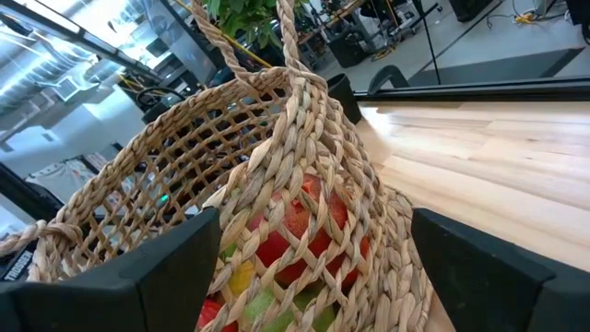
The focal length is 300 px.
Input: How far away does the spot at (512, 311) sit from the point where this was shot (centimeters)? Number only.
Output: 6
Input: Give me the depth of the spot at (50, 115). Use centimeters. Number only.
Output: 414
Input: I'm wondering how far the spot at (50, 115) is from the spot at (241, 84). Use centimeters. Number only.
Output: 512
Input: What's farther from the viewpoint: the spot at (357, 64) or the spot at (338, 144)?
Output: spot at (357, 64)
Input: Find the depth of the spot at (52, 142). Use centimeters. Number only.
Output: 417
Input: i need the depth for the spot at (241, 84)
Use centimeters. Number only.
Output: 32
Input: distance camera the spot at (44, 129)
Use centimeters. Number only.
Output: 413
